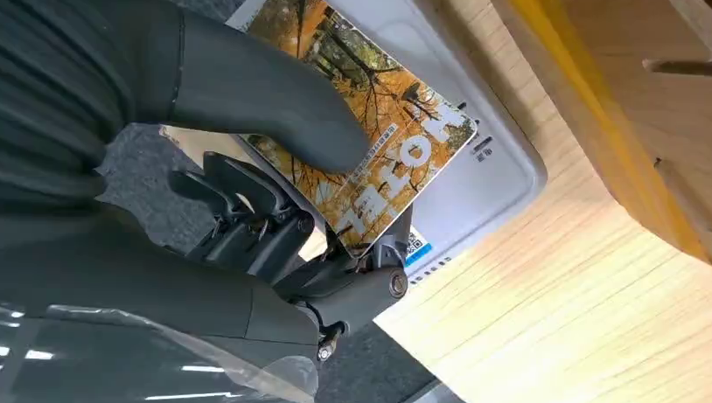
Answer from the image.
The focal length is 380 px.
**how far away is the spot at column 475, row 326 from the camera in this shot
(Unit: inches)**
7.5 inches.

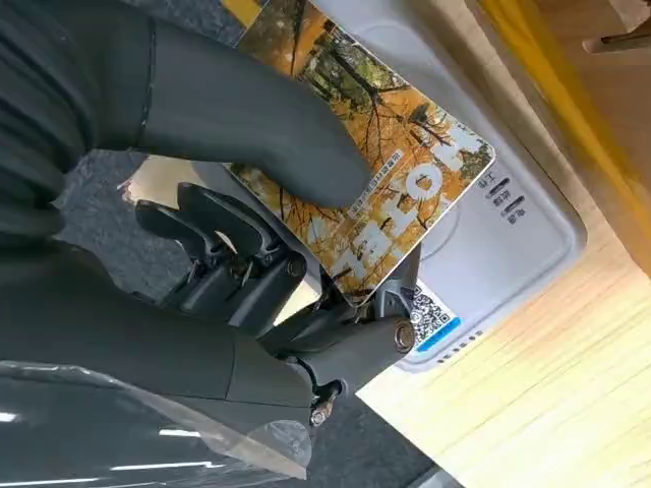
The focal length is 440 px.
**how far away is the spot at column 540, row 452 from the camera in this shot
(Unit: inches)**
7.7 inches.

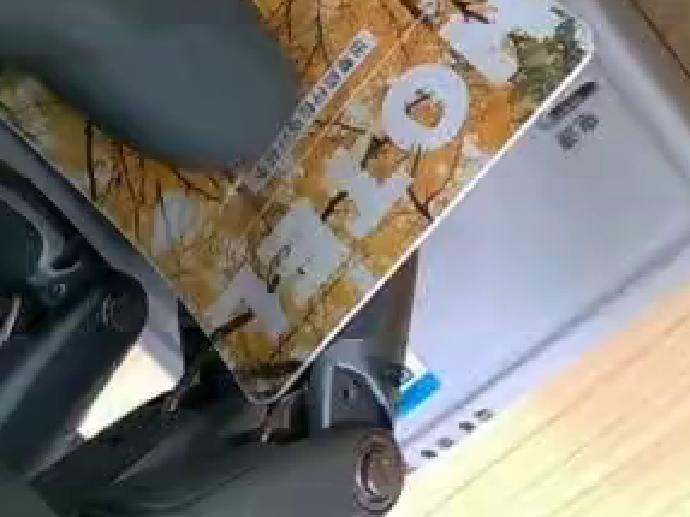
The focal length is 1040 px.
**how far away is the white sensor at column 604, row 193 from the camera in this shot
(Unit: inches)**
5.7 inches.

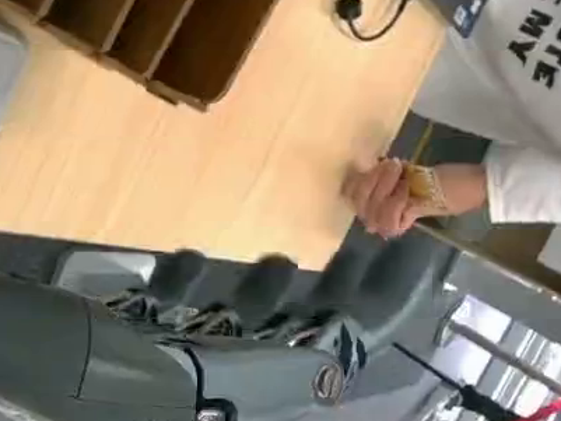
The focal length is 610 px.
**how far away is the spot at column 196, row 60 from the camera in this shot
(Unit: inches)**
11.8 inches.

